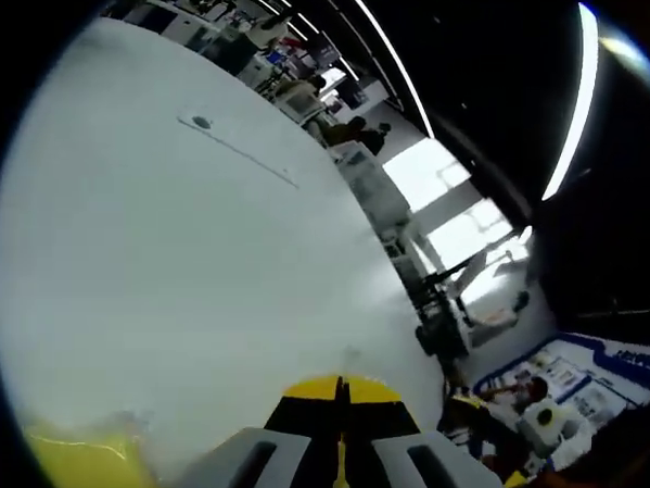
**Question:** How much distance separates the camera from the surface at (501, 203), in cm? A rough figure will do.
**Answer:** 367

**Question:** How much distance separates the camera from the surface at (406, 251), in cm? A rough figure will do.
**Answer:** 214

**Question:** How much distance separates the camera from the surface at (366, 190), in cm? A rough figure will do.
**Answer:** 105

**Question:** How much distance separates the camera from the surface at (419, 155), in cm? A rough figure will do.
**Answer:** 489

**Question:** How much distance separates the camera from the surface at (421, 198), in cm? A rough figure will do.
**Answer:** 469

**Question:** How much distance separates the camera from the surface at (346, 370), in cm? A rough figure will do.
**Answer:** 25

